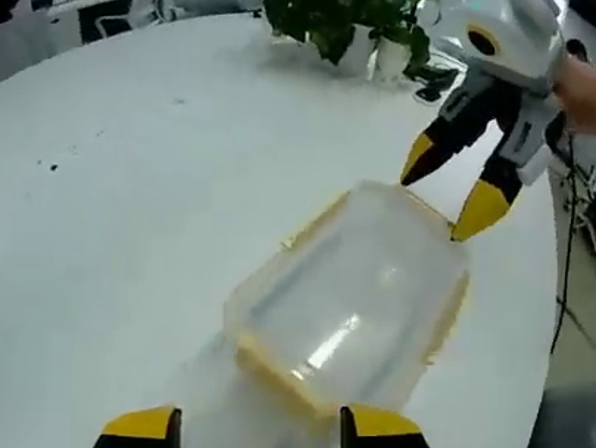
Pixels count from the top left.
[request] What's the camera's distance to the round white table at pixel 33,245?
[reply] 21.9 cm
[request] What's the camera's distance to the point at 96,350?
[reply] 17.7 cm
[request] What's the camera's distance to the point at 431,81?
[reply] 68.3 cm
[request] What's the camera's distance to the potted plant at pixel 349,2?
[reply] 47.5 cm
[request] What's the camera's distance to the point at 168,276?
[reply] 23.1 cm
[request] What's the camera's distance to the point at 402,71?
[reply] 60.6 cm
